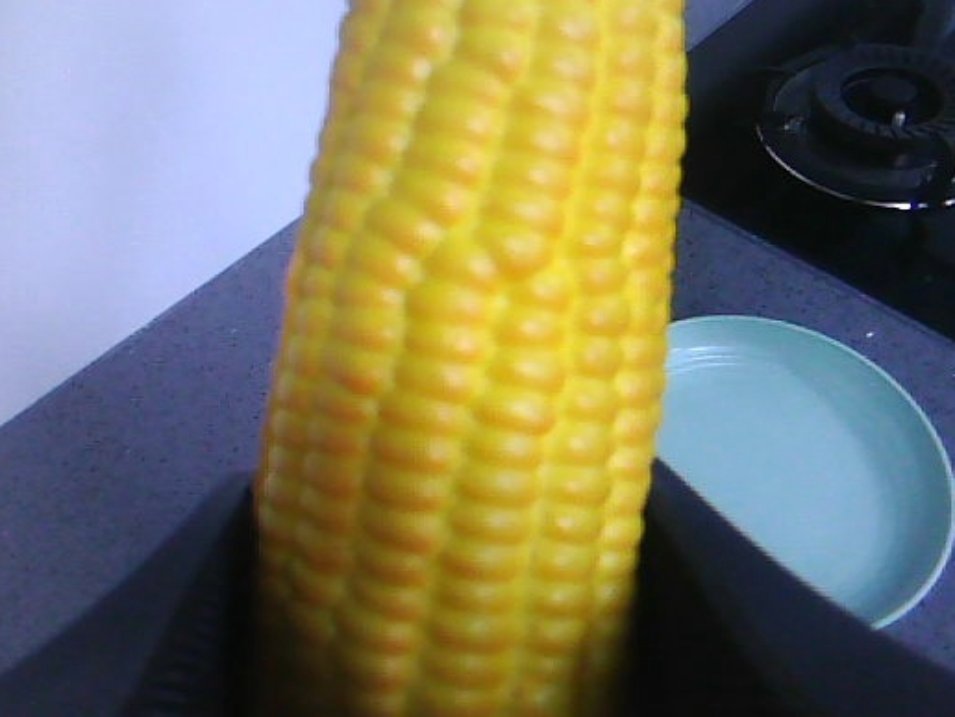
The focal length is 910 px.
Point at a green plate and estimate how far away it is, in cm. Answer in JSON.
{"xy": [802, 443], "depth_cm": 52.0}
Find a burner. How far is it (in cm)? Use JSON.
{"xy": [881, 125], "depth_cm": 65.4}
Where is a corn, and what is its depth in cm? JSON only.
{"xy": [452, 482], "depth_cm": 9.1}
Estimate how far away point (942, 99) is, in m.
0.66
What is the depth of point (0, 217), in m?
0.52
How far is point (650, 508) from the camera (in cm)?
10.3
